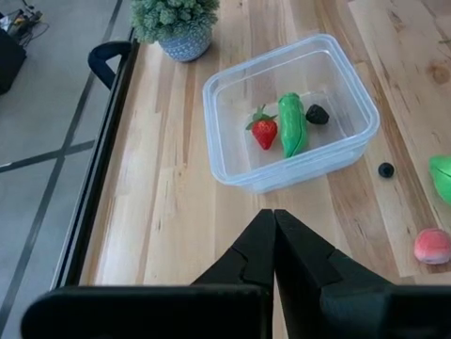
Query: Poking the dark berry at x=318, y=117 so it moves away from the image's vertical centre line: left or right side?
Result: left
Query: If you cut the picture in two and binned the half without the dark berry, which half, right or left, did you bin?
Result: left
